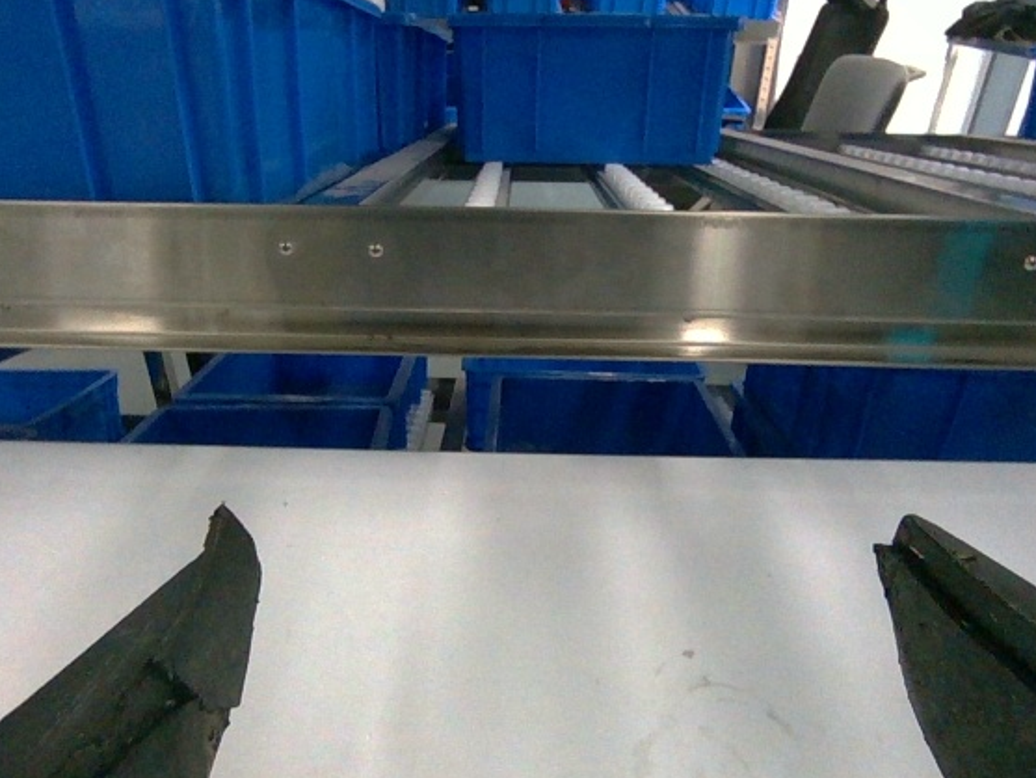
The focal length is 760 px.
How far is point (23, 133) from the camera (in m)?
0.46
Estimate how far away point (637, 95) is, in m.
0.89
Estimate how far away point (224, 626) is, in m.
0.09
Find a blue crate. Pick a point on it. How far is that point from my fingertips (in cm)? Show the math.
Where the fingertips would meet: pixel (576, 555), depth ≈ 10.0 cm
Blue crate: pixel (534, 75), depth ≈ 87.8 cm
Forward = object depth - fingertip depth = 87.8 - 10.0 = 77.8 cm
Right of the fingertips ≈ 1.9 cm
Down from the fingertips ≈ -38.6 cm
Distance = sqrt(forward^2 + right^2 + down^2) = sqrt(77.8^2 + 1.9^2 + (-38.6)^2) = 86.9 cm
